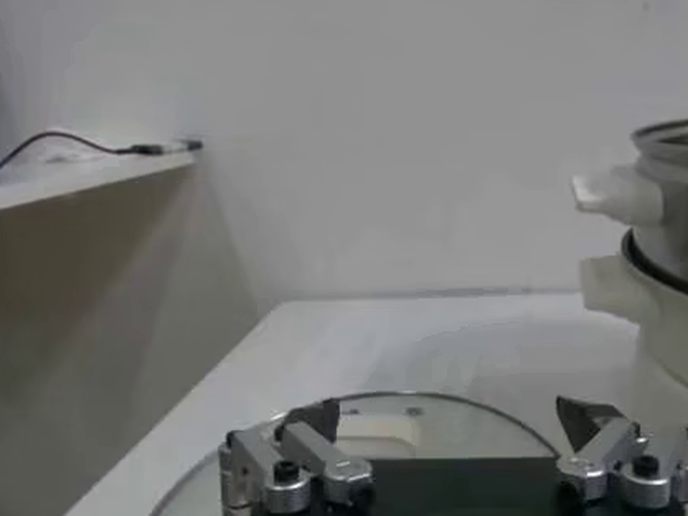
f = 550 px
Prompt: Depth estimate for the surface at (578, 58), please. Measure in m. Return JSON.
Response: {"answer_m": 0.596}

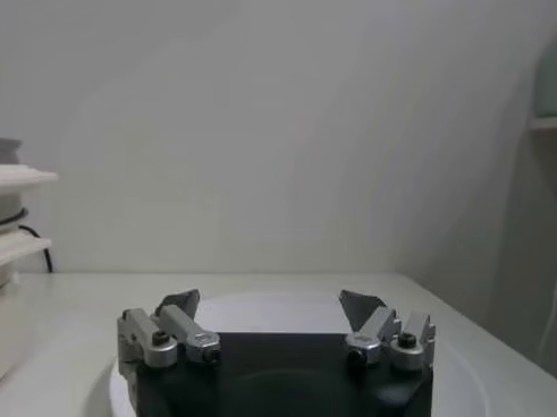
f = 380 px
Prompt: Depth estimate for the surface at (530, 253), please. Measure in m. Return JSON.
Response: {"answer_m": 0.770}

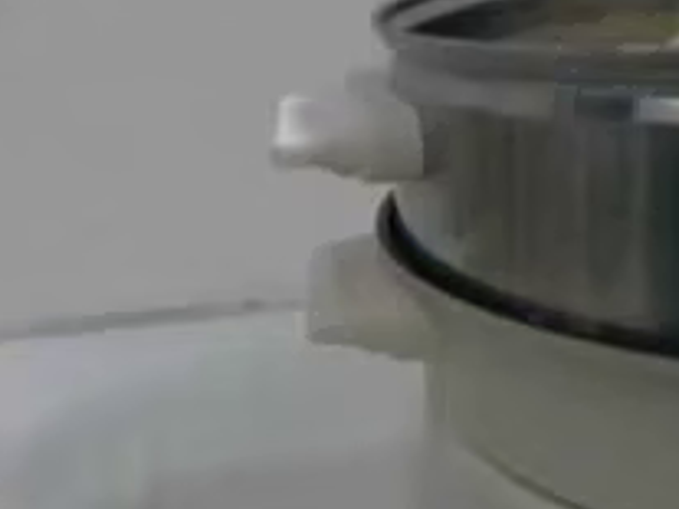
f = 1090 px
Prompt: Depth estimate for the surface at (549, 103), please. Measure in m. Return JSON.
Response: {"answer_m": 0.282}

